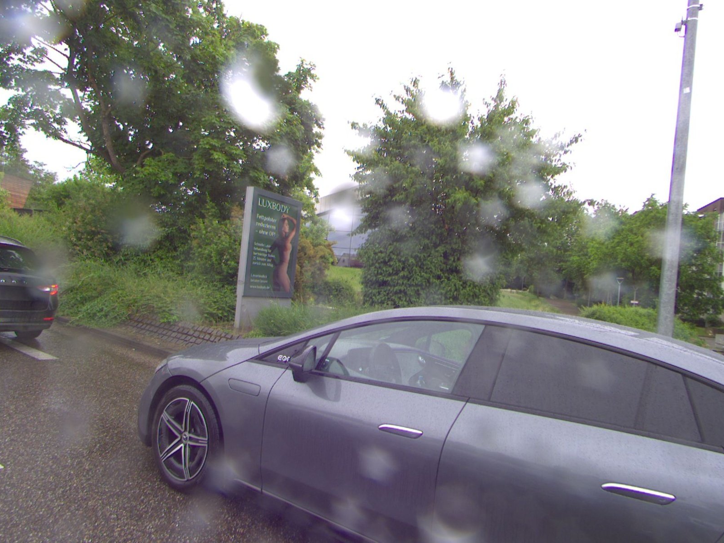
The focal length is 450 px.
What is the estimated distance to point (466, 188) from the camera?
6812 mm

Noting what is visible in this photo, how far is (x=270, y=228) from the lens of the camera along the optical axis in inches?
337

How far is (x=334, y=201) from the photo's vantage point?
199 ft

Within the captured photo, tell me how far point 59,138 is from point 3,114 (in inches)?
87.4

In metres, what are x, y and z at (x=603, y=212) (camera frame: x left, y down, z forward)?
(-32.57, -7.61, 60.53)

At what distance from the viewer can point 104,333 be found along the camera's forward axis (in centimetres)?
811

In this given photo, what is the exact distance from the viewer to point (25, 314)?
600cm

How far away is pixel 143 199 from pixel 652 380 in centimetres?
1170

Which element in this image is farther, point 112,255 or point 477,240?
point 112,255

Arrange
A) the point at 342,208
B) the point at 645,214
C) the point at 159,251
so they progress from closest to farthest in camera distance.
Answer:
the point at 159,251, the point at 645,214, the point at 342,208

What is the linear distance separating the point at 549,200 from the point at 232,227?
268 inches

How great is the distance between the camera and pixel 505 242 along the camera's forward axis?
25.7 ft

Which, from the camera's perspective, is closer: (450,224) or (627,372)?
(627,372)

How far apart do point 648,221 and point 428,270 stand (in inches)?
1547

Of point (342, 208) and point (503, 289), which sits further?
point (342, 208)

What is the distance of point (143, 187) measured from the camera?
34.9 ft

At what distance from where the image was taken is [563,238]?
7.39 metres

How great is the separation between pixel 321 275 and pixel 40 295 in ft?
19.3

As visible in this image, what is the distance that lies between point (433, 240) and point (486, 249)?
1.11 metres

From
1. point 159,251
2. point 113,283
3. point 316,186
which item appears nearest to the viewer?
point 113,283

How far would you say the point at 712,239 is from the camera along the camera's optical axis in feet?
120

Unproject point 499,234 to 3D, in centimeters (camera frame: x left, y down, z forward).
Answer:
(-240, -62, 781)

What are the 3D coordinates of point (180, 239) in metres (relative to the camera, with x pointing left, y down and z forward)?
(4.50, -0.77, 11.10)
